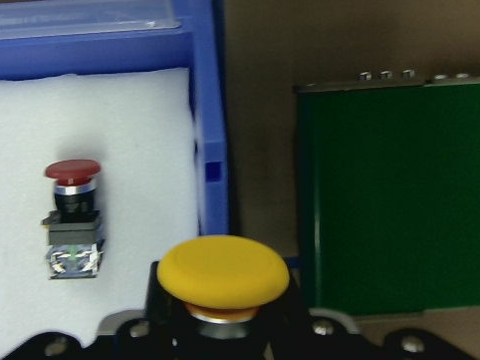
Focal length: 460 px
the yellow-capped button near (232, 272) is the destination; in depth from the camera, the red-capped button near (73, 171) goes closer
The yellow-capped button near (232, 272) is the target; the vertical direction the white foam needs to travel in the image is down.
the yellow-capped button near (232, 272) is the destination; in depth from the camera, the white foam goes closer
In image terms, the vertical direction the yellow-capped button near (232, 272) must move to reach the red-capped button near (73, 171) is up.
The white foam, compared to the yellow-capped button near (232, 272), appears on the left side in the image.
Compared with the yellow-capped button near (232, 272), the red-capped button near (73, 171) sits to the left in the photo.
